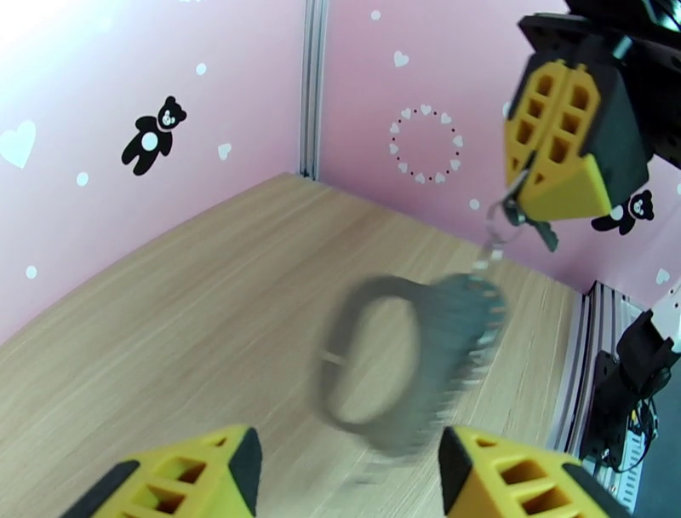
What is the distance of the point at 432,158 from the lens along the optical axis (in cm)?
71.4

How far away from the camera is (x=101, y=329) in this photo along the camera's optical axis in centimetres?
41.2

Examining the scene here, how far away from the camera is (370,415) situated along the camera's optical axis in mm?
363

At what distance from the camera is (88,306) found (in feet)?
1.448

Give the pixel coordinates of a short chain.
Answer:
(487, 251)

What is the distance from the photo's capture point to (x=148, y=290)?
48.5 cm

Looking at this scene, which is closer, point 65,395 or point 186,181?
point 65,395

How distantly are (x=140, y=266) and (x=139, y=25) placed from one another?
414 millimetres

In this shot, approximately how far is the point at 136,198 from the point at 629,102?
666 millimetres

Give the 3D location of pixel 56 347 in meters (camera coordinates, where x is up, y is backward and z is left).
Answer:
(-0.118, -0.369, 0.429)

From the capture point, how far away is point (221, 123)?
25.27 inches

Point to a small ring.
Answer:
(504,215)

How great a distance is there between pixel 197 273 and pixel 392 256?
32.0 cm

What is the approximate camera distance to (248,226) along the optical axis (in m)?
0.646

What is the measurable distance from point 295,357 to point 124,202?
40.8 cm

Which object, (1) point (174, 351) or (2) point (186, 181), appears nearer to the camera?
(1) point (174, 351)

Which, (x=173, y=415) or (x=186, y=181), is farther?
(x=186, y=181)

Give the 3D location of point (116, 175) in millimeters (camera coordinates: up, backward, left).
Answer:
(153, -487, 392)

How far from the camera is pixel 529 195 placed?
122 millimetres
